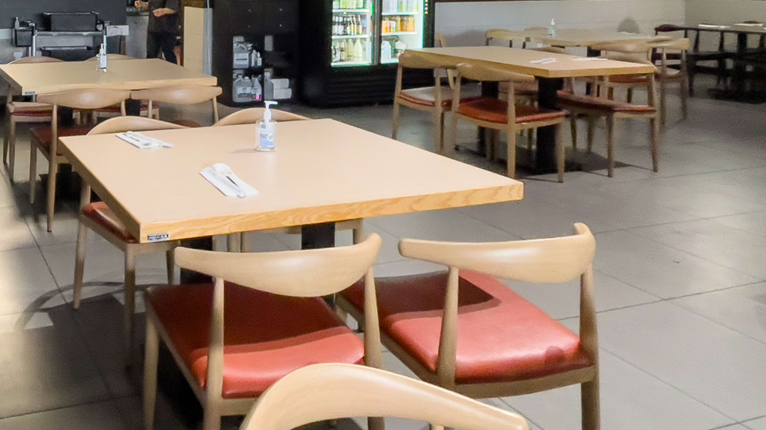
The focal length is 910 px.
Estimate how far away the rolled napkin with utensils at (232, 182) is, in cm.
261.1
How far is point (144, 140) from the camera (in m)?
3.260
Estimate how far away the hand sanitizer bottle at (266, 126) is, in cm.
313.9
